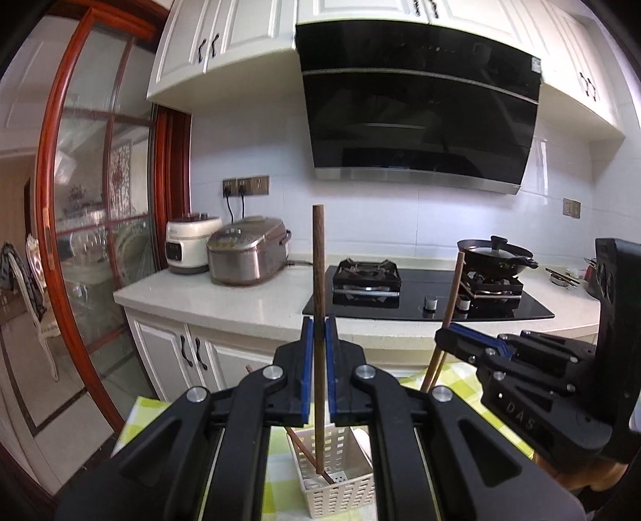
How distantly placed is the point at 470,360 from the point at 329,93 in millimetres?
863

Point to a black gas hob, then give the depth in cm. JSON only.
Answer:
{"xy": [401, 297], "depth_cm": 72.2}

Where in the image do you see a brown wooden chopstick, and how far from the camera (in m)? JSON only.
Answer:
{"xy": [319, 261], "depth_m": 0.119}

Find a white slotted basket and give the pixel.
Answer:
(341,495)

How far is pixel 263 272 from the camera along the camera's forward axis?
855 mm

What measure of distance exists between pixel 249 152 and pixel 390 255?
2.713 feet

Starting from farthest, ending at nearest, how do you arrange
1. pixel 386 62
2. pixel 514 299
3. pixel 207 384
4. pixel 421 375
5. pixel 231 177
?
pixel 231 177 > pixel 207 384 > pixel 514 299 > pixel 386 62 > pixel 421 375

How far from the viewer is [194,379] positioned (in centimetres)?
75.0

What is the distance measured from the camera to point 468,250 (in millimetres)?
705

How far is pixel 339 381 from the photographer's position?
75 millimetres

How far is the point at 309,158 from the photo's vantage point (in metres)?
1.033

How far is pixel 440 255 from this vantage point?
1032mm

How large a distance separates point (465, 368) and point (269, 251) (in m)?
0.723

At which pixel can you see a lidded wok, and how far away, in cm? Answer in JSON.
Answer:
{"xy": [497, 257], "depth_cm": 61.4}

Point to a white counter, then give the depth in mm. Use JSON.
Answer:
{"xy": [224, 297], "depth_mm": 745}

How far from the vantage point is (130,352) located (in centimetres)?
93.6

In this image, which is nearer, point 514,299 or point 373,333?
point 373,333

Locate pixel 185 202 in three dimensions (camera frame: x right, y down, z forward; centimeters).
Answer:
(-72.6, -32.9, 117.2)

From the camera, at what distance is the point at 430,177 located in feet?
2.836

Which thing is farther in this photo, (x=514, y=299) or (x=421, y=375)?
(x=514, y=299)

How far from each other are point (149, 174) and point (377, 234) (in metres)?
1.208

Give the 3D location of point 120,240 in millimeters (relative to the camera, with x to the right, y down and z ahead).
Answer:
(-953, -112, 896)

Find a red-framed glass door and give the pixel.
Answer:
[100,200]
